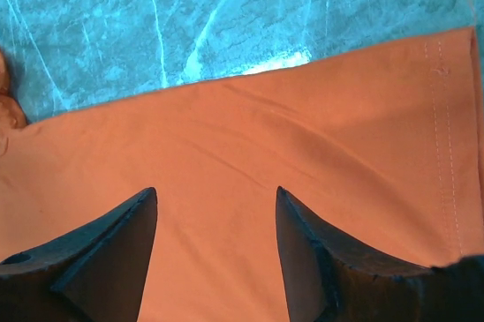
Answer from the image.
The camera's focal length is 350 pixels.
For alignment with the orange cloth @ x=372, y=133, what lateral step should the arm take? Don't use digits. nine centimetres right
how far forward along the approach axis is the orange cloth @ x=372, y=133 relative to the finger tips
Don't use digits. six centimetres
